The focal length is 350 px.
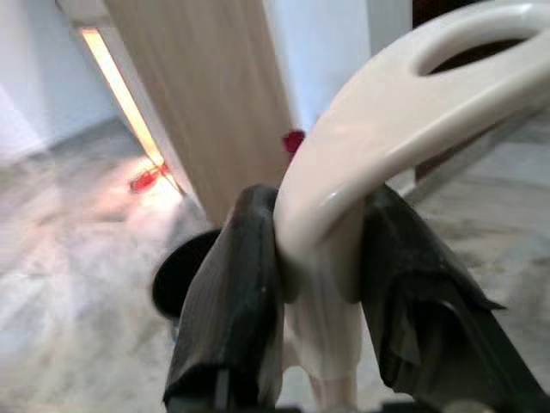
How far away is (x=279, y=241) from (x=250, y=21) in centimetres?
120.0

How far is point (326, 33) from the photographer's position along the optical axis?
0.94 metres

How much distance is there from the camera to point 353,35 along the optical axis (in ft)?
2.92

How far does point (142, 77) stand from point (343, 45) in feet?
1.90

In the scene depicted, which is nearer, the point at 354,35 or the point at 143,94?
the point at 354,35

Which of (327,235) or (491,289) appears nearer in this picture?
(327,235)

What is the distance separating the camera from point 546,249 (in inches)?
38.03

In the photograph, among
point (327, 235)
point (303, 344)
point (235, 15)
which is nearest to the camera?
point (327, 235)

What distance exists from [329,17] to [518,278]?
2.820ft

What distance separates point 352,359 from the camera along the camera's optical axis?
0.10 m

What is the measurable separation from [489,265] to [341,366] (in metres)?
1.05

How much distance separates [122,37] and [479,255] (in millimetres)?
1177

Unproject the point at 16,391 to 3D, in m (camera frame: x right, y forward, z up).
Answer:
(-0.776, 1.054, -0.572)

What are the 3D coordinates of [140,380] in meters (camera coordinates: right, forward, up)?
(-0.371, 0.960, -0.497)

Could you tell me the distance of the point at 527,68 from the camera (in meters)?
0.07

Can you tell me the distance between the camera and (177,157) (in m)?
1.18

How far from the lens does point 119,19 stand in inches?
36.80

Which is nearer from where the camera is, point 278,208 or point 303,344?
point 278,208

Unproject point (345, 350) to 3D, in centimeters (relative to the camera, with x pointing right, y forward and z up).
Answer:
(2.0, 9.7, -4.2)

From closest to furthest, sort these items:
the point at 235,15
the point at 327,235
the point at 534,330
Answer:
the point at 327,235 → the point at 534,330 → the point at 235,15

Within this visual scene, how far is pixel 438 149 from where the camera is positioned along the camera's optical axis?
0.261 ft

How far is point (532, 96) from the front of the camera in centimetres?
7.3

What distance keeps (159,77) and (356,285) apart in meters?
1.10
